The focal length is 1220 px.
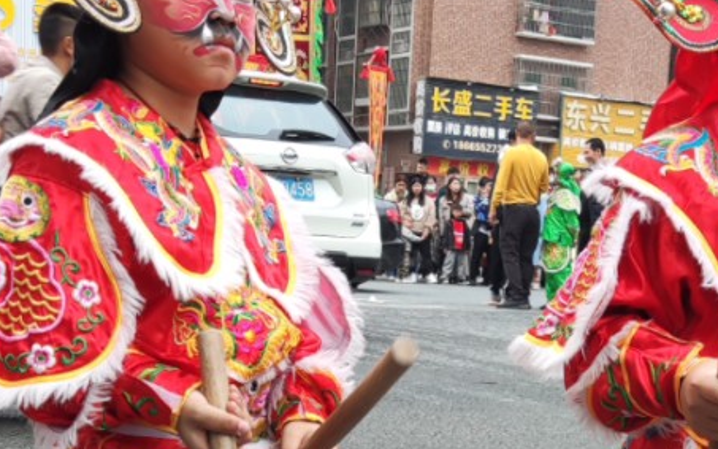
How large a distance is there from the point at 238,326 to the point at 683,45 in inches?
32.1

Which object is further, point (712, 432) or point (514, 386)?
point (514, 386)

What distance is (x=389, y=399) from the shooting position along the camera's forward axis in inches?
238

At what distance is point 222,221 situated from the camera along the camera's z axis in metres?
1.93

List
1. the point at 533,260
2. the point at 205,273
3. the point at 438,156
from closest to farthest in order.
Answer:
the point at 205,273 < the point at 533,260 < the point at 438,156

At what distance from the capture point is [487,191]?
16220mm

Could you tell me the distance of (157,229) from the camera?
1.83 m

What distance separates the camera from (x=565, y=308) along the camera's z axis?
1.84m

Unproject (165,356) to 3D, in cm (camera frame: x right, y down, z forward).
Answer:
(-28, 19, 182)

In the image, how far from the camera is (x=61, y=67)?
4.12 metres

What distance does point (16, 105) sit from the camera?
466 cm

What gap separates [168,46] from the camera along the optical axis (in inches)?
77.5

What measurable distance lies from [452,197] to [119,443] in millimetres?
14612

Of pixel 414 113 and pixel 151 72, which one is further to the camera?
pixel 414 113

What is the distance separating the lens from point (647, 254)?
6.01 ft

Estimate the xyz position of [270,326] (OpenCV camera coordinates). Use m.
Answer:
(-0.14, 0.16, 1.92)

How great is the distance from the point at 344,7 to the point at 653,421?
2579 cm

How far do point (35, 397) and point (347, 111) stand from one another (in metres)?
26.2

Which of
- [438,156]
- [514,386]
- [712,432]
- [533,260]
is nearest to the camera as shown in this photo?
[712,432]

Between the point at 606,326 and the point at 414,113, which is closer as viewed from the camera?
the point at 606,326

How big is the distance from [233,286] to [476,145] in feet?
71.6

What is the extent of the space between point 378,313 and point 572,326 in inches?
297

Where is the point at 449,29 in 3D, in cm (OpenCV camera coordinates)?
(179, -386, 2393)
